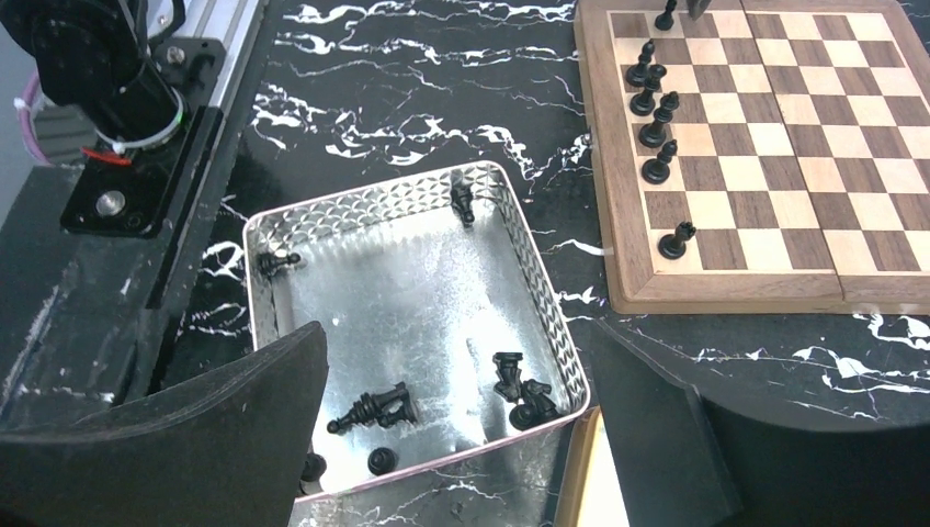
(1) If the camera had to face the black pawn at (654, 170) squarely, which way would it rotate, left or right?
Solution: Right.
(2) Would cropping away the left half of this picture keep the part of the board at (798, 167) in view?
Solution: Yes.
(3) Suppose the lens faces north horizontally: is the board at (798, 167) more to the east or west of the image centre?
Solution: East.
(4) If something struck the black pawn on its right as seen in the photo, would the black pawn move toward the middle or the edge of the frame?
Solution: The middle.
